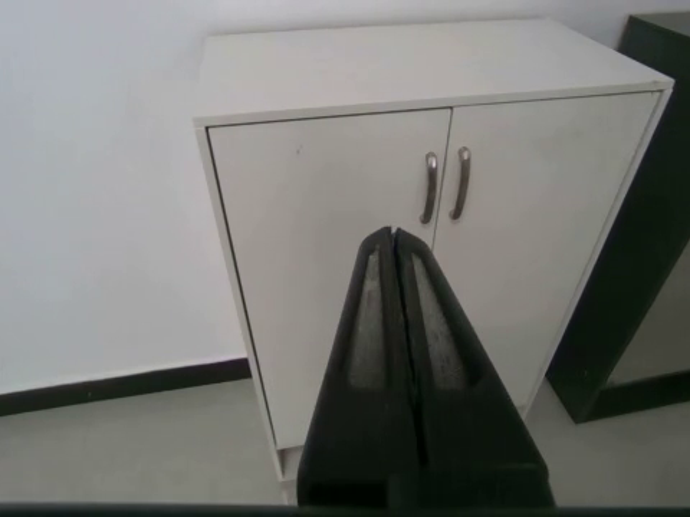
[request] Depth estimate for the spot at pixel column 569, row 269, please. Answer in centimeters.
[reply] 79.9 centimeters.
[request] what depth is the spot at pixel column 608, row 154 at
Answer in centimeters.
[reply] 64.7 centimeters.
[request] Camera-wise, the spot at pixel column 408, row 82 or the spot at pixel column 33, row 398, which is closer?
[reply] The spot at pixel column 408, row 82.
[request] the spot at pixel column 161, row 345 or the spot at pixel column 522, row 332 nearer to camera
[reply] The spot at pixel column 522, row 332.
